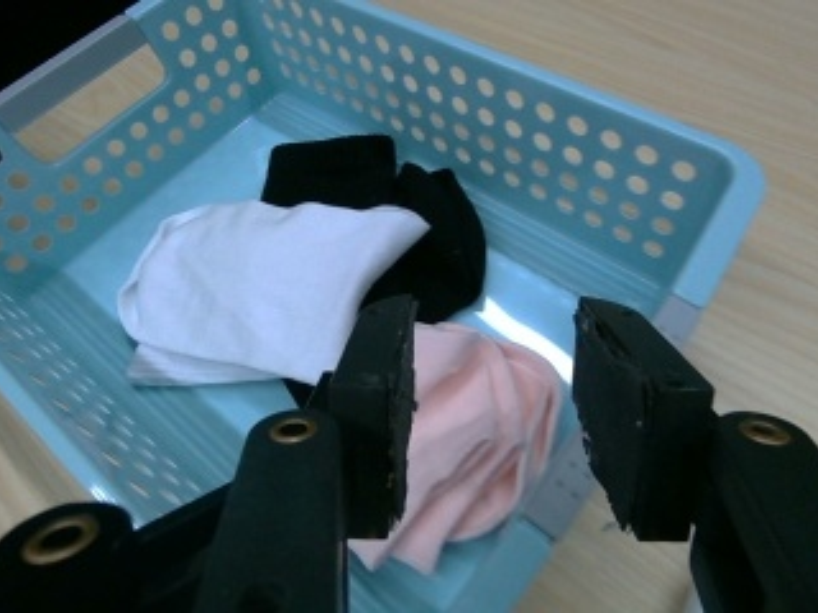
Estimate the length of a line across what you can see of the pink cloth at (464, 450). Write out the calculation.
Real size: about 9.3 cm
Opposite edges: (427, 574), (497, 341)
Apparent size = sqrt((497 - 427)^2 + (574 - 341)^2) = 243 px
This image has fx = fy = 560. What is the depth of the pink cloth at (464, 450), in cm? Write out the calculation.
Depth = focal length * real size / apparent size = 560 * 9.3 / 243 = 21.4 cm
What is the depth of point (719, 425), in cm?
7.0
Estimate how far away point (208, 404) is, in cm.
25.0
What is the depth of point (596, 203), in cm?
24.4
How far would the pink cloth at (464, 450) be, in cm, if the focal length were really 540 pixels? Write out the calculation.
Depth = focal length * real size / apparent size = 540 * 9.3 / 243 = 20.7 cm
